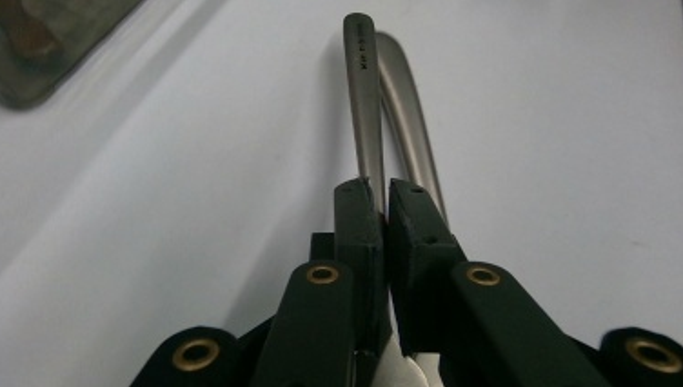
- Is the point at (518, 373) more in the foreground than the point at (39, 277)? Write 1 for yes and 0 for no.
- 1
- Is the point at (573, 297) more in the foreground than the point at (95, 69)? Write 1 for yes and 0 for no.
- 1
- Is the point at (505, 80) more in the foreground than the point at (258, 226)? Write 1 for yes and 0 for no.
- 0
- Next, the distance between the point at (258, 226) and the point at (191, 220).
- roughly 23mm
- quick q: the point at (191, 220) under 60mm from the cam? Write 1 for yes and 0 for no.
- 0
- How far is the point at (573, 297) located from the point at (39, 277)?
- It's about 176mm.
